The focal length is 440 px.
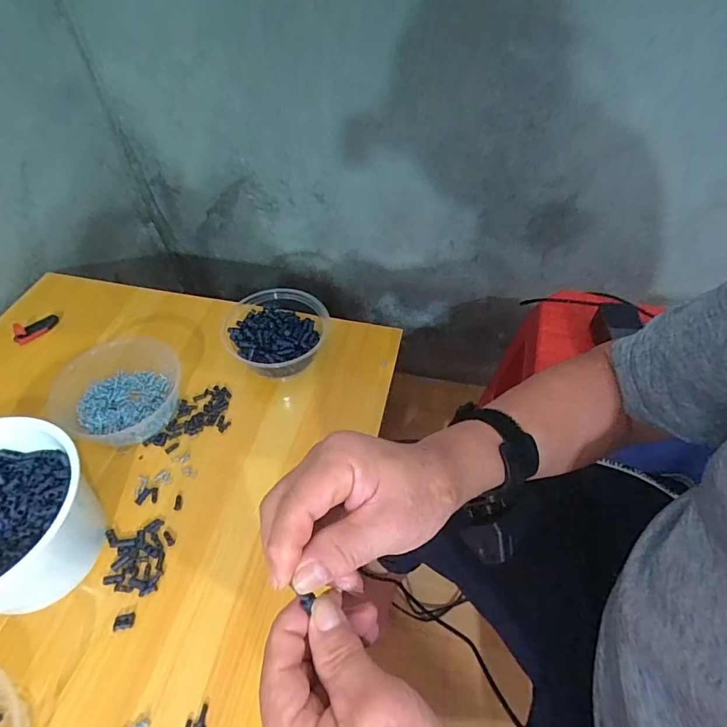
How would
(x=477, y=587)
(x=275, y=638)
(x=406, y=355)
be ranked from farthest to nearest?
(x=406, y=355), (x=477, y=587), (x=275, y=638)

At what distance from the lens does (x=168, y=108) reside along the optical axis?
724 millimetres

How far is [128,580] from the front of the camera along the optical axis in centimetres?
42.7

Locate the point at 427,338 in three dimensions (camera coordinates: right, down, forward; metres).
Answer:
(0.157, -0.062, 1.079)

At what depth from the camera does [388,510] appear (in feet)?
0.770

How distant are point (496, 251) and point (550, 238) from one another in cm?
10.0

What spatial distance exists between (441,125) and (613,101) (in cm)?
25.6

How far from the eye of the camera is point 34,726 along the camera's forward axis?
36.3cm

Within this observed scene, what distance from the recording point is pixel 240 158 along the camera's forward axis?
0.783 m

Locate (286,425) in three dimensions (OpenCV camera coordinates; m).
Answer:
(-0.097, 0.077, 0.558)

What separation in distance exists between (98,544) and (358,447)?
353 mm

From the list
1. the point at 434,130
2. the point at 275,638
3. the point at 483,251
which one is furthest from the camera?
the point at 483,251

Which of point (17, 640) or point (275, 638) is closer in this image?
point (275, 638)

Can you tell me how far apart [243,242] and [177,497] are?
604 mm

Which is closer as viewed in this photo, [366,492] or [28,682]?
[366,492]

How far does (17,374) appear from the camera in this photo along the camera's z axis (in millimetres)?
582

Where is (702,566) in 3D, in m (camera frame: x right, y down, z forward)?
(0.216, 0.129, 0.282)

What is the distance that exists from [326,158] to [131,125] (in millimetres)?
346

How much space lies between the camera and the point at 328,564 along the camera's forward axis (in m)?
0.228

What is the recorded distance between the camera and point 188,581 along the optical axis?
0.430 metres

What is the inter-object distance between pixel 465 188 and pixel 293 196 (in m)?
0.312

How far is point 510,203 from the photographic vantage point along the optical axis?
2.587 ft

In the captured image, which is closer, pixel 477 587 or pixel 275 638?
pixel 275 638
